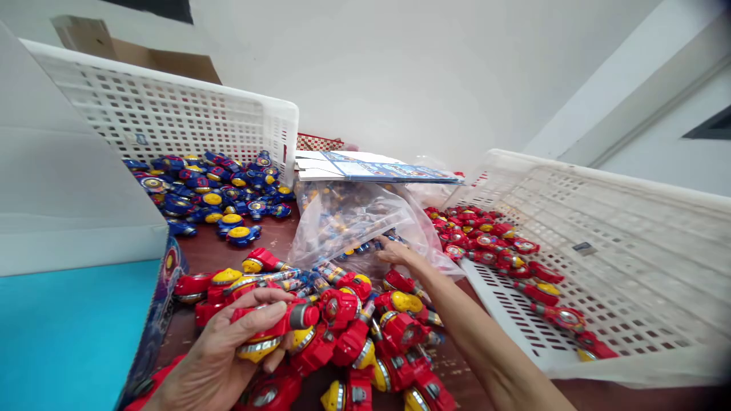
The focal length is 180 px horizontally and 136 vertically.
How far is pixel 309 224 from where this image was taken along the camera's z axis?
0.45 meters

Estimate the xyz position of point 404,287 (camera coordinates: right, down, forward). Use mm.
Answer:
(105, 243, 398)

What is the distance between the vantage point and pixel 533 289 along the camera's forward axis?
0.46 m

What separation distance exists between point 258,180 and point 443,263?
64.2cm

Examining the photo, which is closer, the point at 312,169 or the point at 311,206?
the point at 311,206

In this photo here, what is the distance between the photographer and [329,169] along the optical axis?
0.53 m

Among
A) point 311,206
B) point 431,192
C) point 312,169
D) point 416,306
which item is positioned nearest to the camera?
point 416,306

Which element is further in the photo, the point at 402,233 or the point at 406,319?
the point at 402,233

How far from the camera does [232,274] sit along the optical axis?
30.2 centimetres

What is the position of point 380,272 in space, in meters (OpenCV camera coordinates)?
(0.062, 0.242, 0.488)

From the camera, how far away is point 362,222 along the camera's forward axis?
47.2cm

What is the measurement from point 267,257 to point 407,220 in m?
0.34

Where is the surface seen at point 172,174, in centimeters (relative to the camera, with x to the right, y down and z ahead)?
(-54.4, -12.1, 52.5)

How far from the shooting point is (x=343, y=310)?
25.3 cm

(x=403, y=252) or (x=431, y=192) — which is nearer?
(x=403, y=252)

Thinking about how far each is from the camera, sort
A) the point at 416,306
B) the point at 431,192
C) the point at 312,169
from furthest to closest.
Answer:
the point at 431,192 → the point at 312,169 → the point at 416,306

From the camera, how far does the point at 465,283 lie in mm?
505

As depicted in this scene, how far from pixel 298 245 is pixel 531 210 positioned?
75.0 centimetres

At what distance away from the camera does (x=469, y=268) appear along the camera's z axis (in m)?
0.54

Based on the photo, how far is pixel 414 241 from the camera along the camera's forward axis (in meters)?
0.49

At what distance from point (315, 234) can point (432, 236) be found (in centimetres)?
32.3

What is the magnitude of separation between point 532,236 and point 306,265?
703mm

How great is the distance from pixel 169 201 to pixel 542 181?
1.09m
